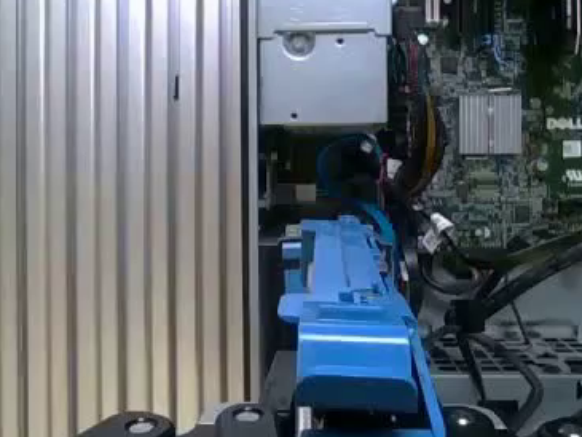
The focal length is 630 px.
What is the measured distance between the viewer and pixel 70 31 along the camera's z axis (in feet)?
1.548

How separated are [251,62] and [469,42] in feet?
0.677

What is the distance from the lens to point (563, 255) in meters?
0.292

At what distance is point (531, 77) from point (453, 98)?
0.057 m

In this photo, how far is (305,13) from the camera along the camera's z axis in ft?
0.985

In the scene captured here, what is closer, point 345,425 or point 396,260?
point 345,425

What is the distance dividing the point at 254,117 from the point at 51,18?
10.11 inches

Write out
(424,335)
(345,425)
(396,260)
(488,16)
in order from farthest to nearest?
(424,335) > (488,16) > (396,260) > (345,425)

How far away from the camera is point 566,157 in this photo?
1.457 ft

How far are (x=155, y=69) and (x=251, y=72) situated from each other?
0.194 m

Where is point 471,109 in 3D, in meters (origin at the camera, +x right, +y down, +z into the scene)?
(0.126, -0.077, 0.436)

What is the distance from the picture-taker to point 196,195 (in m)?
0.477

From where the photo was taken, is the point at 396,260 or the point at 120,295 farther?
the point at 120,295

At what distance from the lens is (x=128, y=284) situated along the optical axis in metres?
0.483

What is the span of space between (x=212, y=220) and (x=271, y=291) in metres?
0.157

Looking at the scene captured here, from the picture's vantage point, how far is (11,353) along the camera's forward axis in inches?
19.18

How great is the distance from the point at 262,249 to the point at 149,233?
7.25 inches

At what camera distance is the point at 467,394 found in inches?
14.95

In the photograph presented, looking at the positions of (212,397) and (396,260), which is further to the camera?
(212,397)

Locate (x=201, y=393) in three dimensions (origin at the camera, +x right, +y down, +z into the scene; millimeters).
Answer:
(-68, 132, 487)

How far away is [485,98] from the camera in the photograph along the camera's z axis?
0.435m

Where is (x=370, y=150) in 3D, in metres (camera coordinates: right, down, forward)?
(0.047, -0.040, 0.372)

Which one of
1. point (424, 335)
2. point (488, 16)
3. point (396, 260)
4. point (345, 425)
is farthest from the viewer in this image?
point (424, 335)
